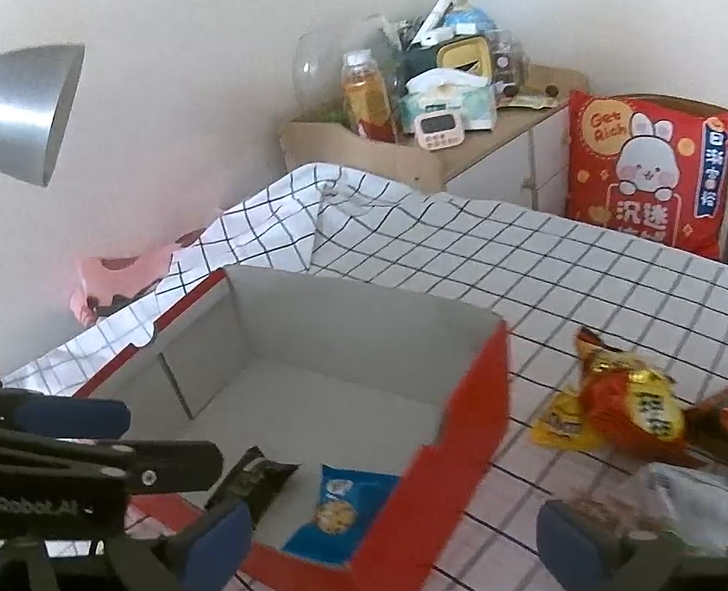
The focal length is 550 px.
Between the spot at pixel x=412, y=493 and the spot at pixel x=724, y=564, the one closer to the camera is the spot at pixel x=724, y=564.
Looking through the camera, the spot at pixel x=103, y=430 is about 210 millimeters away.
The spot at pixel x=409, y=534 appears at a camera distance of 290 millimeters.
